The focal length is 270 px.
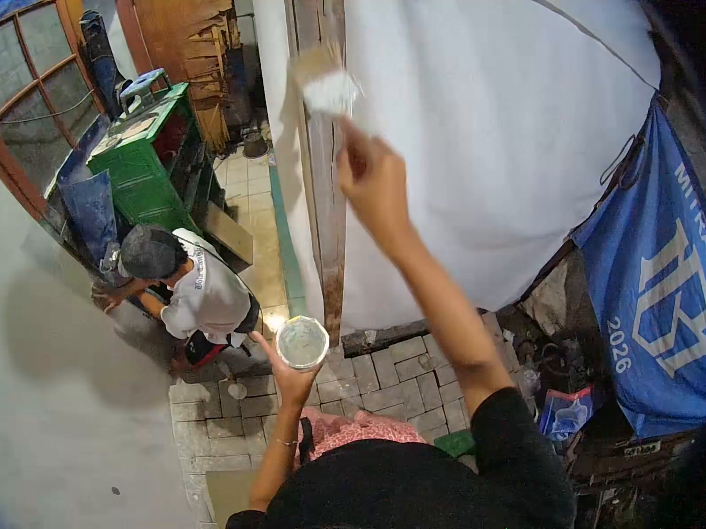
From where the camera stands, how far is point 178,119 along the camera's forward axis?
1.02 meters

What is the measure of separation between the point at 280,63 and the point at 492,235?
93.8cm

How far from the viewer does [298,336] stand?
0.55 metres

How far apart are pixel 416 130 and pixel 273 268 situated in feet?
4.63

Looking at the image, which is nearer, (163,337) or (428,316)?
(428,316)

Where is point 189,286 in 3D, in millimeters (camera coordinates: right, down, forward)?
(-558, 75, 805)

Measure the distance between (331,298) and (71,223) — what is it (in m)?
1.09

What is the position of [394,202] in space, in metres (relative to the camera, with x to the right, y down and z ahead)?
(0.043, -0.063, 0.273)

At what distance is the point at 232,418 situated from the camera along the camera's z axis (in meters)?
1.15

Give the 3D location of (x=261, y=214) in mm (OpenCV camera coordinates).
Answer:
(-667, -371, 1891)

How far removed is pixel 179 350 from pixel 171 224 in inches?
27.28

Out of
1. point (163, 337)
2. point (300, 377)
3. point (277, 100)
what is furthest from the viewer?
point (163, 337)

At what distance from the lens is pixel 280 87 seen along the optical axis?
0.962 feet

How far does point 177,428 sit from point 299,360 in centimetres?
113.4

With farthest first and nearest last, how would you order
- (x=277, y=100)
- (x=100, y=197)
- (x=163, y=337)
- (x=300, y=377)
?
(x=163, y=337) > (x=100, y=197) > (x=300, y=377) > (x=277, y=100)

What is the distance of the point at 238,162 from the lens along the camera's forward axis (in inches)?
83.28

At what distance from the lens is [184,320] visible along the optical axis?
803 millimetres

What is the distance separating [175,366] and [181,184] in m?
1.02

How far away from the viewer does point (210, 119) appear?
5.925 ft

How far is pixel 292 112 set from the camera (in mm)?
349

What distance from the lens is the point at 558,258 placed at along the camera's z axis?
1.26 metres

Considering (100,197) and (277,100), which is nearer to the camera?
(277,100)

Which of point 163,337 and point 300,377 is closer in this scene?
point 300,377
